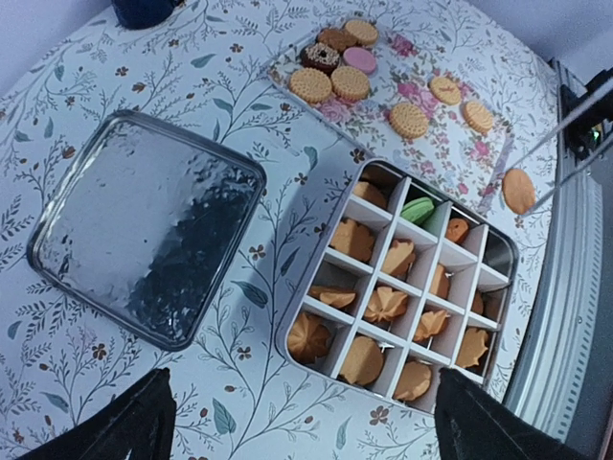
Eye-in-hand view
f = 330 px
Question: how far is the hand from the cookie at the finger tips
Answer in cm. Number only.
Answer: 41

